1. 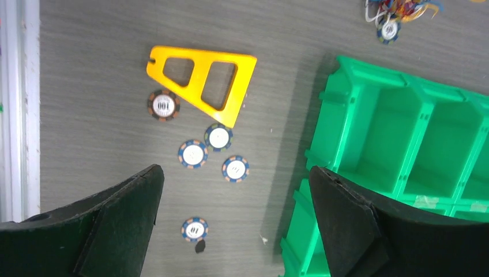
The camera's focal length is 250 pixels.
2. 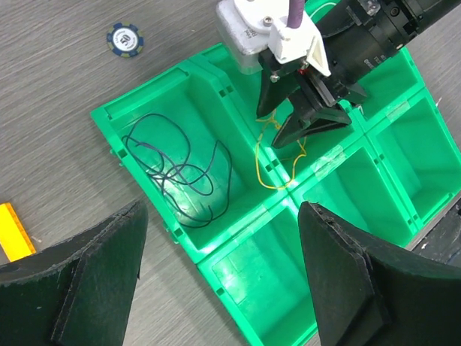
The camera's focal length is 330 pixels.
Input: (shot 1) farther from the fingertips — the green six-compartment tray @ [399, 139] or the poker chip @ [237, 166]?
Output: green six-compartment tray
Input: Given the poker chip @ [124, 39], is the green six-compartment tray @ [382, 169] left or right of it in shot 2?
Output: right
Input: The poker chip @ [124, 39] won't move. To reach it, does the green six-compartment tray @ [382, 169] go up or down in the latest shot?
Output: up
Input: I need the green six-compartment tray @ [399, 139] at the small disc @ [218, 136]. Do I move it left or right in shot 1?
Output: left
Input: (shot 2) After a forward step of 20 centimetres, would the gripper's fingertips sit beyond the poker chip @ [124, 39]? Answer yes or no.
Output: no
